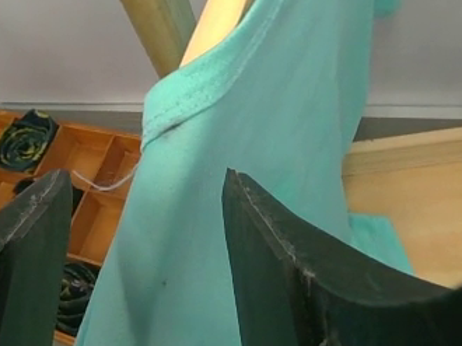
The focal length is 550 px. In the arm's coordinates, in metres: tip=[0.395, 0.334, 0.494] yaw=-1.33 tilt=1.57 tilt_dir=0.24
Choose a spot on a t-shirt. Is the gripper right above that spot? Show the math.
T-shirt: pixel (268, 105)
Spot straight below the gripper: (157, 204)
Offset right in the image ~ 0.034 m
Offset up in the image ~ 0.056 m
Image right, in the arm's axes = (cos(yaw), sin(yaw)) = (cos(-1.33), sin(-1.33)) = (0.238, -0.971)
Image up, in the arm's axes = (-sin(yaw), cos(yaw)) = (0.971, 0.238)
Move = offset right * image right + offset up * image up = 0.034 * (0.238, -0.971) + 0.056 * (0.971, 0.238) = (0.062, -0.020) m
Target = tip + move = (0.395, 0.334) + (0.062, -0.020) = (0.457, 0.314) m
Length of the move = sqrt(0.062**2 + (-0.020)**2) = 0.065 m
Lined up (within 0.02 m)? 0.065 >= 0.02, so no
